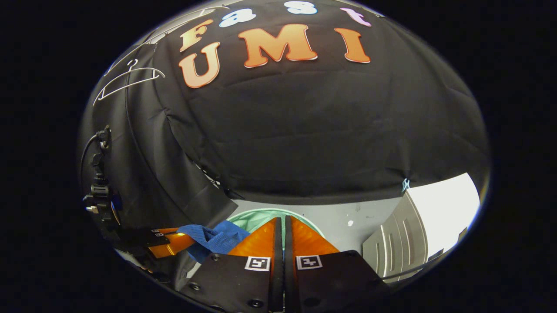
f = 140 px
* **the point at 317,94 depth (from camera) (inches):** 27.0
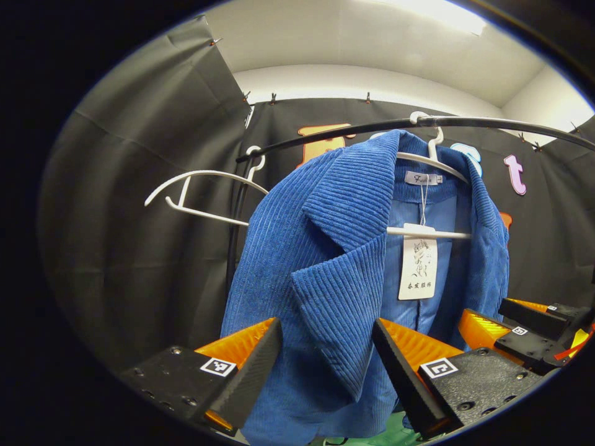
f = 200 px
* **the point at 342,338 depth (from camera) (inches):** 4.2
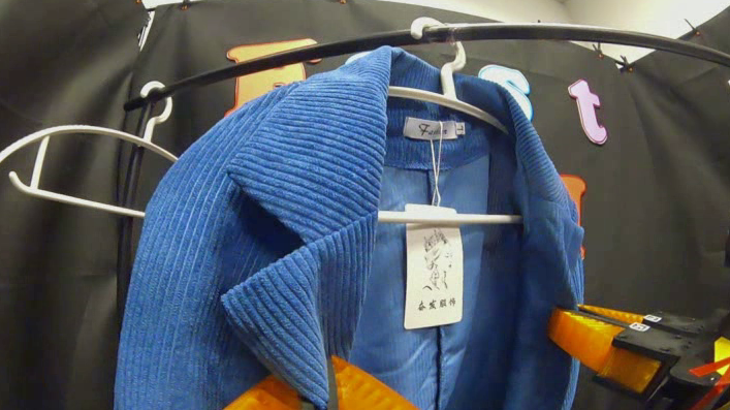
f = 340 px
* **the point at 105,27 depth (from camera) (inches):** 21.0
